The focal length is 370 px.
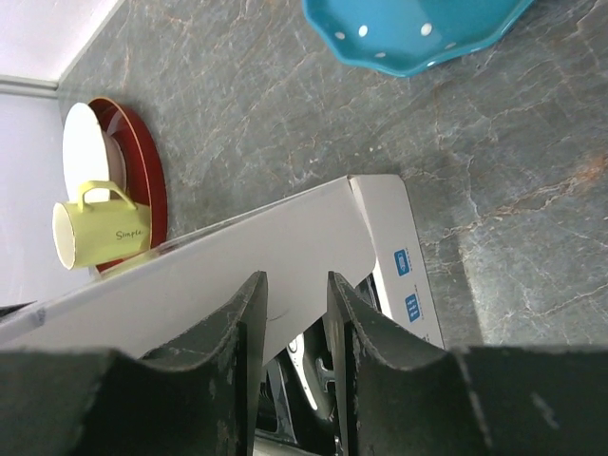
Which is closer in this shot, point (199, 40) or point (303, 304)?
point (303, 304)

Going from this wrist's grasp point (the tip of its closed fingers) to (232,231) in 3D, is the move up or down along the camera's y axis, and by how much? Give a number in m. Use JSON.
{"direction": "up", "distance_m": 0.020}

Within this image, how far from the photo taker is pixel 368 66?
0.811ft

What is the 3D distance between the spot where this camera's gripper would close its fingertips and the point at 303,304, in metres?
0.032

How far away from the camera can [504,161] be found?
8.72 inches

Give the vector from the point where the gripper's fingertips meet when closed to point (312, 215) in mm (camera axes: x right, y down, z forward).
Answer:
(7, -28, 47)

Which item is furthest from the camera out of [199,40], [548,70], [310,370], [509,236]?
[199,40]

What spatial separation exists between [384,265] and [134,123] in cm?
41.5

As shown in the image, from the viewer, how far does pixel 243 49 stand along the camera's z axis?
36.2 centimetres

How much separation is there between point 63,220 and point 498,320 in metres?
0.475

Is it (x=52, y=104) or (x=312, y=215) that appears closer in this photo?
(x=312, y=215)

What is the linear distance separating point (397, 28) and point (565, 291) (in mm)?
193

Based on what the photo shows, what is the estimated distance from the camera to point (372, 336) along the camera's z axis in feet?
0.275

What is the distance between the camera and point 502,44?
21.4 centimetres

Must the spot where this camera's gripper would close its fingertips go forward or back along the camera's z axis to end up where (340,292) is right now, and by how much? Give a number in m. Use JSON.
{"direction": "back", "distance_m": 0.031}

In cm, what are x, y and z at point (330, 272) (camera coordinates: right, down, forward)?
(1.1, 1.7, 14.6)

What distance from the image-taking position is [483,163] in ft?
0.756

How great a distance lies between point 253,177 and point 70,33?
49.9 centimetres

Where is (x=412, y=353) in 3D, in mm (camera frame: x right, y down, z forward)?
(21, 24, 71)

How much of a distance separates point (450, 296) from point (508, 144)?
10.5cm

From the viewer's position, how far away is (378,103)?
0.272 m

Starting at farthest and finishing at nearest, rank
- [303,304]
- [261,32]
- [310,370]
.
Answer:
1. [261,32]
2. [310,370]
3. [303,304]

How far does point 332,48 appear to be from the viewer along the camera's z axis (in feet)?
0.863

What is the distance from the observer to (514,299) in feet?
0.749

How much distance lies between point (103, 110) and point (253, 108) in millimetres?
344

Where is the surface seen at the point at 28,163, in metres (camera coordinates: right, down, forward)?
(-0.565, -0.134, 0.760)
